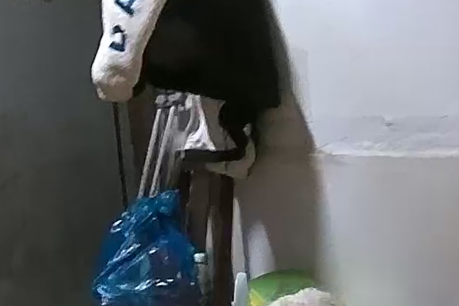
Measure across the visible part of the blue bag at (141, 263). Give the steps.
Real size ~ 30.0 cm
Opposite edges: (94, 277), (194, 248)
Size in pixels = sqrt((194 - 94)**2 + (277 - 248)**2) = 104 px
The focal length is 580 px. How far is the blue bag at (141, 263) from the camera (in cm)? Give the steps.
Depth = focal length * real size / size in pixels = 580 * 30.0 / 104 = 167.3 cm
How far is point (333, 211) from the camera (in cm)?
132.1
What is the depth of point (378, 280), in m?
1.221
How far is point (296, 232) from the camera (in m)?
1.463
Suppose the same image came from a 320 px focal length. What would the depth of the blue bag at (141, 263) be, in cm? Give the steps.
Depth = focal length * real size / size in pixels = 320 * 30.0 / 104 = 92.3 cm
